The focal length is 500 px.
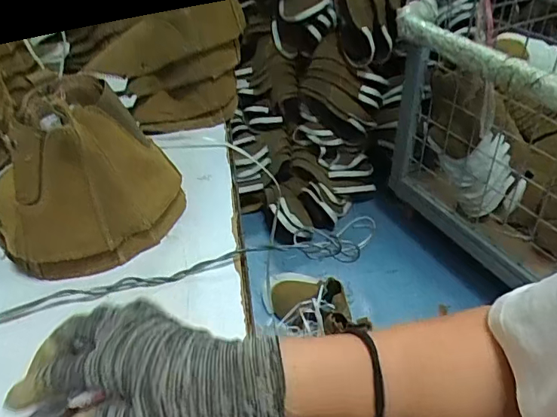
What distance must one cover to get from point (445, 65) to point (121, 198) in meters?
1.03

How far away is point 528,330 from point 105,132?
1.197 ft

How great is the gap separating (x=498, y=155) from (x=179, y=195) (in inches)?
39.82

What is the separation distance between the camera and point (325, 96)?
1.75 metres

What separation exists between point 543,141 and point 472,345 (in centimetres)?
124.9

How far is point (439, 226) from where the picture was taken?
1521 mm

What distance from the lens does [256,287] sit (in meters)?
1.49

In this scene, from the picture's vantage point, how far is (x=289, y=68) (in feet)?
6.22

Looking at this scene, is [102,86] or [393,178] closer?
[102,86]

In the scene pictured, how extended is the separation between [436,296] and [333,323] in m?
0.49

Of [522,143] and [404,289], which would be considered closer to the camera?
[522,143]

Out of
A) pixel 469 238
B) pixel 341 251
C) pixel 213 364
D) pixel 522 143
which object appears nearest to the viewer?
pixel 213 364

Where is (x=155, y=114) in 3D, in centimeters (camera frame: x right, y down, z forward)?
(-17.9, -13.7, 72.8)

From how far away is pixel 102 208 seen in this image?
452mm

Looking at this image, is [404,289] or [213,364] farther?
[404,289]

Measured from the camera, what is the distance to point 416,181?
1.59 meters

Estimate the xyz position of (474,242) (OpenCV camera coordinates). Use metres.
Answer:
(0.557, 0.098, 1.433)

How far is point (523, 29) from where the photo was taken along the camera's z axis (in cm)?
157.5

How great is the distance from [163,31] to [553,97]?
679mm

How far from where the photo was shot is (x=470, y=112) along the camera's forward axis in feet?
4.31

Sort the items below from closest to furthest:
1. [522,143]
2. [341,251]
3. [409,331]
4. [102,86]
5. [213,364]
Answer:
[213,364]
[409,331]
[102,86]
[522,143]
[341,251]

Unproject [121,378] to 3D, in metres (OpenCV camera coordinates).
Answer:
(-0.094, 0.102, 0.298)

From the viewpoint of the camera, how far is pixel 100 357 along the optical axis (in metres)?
0.30
